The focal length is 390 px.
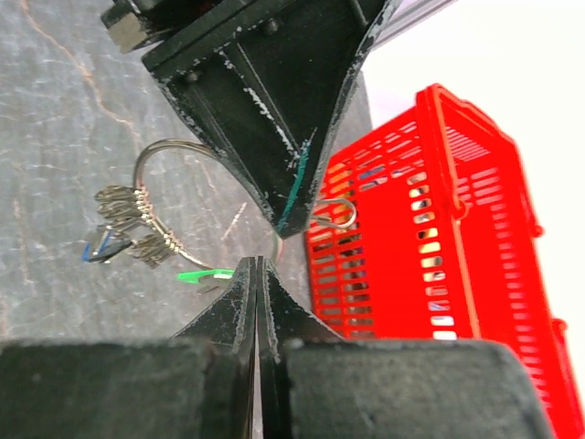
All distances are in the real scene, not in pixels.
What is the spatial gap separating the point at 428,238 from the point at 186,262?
0.889 feet

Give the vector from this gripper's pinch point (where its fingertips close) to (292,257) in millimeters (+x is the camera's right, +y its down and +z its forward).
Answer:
(14, 37, 426)

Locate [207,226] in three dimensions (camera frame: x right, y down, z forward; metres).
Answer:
(-0.104, 0.008, 0.476)

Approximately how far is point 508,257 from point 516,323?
102mm

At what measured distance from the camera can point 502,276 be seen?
651 millimetres

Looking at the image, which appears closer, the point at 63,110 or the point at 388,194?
the point at 63,110

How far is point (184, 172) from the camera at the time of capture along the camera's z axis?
18.41 inches

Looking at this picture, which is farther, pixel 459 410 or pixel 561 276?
pixel 561 276

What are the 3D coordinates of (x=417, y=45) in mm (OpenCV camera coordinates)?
(246, -347, 801)

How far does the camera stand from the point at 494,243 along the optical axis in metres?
0.664

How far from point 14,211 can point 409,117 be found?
0.420 m

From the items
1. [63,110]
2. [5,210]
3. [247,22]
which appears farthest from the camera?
[63,110]

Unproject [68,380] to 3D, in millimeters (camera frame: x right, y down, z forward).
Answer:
(-19, 13, 31)

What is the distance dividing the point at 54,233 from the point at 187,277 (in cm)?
14.0

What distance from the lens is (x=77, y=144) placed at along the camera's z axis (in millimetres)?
379

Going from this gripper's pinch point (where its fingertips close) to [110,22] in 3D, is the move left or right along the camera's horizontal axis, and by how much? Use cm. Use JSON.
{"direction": "left", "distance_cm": 3.2}

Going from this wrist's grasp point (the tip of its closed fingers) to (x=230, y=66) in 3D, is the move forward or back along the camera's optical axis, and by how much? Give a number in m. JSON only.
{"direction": "back", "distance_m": 0.025}

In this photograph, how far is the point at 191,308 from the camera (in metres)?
0.434

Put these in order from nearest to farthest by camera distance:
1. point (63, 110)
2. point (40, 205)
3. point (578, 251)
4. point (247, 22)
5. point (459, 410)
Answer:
1. point (459, 410)
2. point (247, 22)
3. point (40, 205)
4. point (63, 110)
5. point (578, 251)

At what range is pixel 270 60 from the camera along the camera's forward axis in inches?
4.92

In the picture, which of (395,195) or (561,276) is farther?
(561,276)

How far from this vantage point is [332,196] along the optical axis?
0.554 m

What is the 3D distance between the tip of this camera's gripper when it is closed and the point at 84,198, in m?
0.298

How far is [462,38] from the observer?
745mm

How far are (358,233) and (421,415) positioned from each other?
49.4 centimetres

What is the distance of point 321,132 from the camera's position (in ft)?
0.452

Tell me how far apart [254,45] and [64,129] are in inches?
13.05
